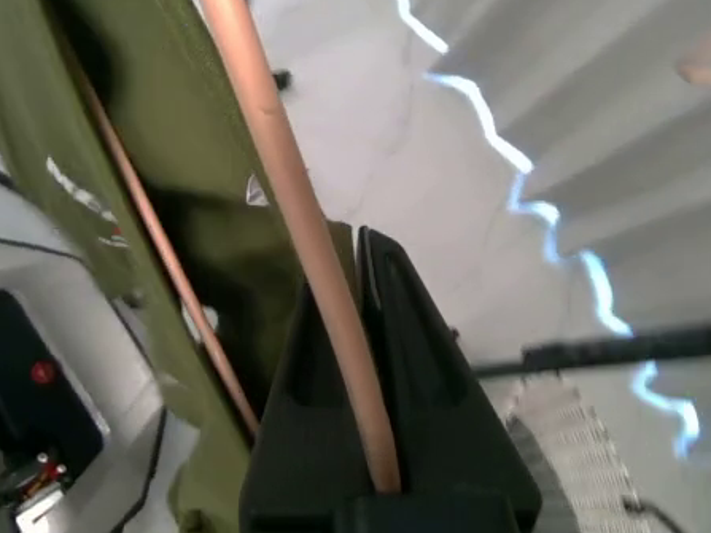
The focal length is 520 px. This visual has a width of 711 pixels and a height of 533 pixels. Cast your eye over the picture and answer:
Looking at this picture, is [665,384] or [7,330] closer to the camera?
[7,330]

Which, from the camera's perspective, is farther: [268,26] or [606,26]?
[268,26]

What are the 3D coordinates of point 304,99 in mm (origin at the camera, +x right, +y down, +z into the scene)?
(-124, -405, 1241)

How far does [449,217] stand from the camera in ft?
4.319

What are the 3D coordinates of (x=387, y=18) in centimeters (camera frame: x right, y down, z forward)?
(8.5, -67.5, 140.0)

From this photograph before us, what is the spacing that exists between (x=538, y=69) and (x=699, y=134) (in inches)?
14.73

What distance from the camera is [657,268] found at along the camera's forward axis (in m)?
1.272

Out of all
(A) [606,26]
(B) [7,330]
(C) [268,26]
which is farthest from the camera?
(C) [268,26]

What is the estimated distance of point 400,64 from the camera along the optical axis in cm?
137.9

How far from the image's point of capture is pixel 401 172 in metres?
1.297

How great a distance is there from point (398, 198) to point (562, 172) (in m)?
0.399

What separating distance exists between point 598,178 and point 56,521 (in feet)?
4.073

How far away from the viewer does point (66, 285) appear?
714 millimetres

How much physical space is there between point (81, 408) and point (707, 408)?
1426 millimetres

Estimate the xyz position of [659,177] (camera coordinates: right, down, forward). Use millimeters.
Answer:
(639, -189, 1137)

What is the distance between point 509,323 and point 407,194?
1.323ft

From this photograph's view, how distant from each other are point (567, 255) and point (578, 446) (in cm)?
67.6

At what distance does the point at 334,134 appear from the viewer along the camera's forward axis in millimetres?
1251

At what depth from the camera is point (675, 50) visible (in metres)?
1.001

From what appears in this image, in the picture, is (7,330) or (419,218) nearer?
(7,330)

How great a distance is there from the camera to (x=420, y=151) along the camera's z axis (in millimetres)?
1334

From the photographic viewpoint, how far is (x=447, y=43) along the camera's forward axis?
4.565ft

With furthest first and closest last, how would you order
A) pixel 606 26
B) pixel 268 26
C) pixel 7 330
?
pixel 268 26
pixel 606 26
pixel 7 330
